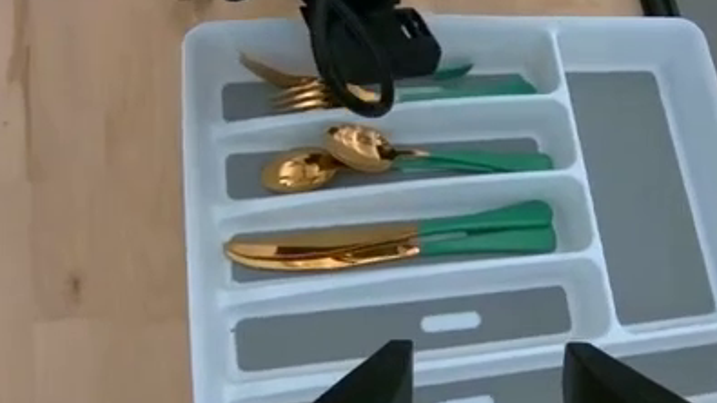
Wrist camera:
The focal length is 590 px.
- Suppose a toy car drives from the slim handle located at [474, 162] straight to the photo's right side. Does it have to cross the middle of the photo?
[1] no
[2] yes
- [1]
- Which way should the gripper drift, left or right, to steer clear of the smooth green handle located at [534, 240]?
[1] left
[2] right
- [1]
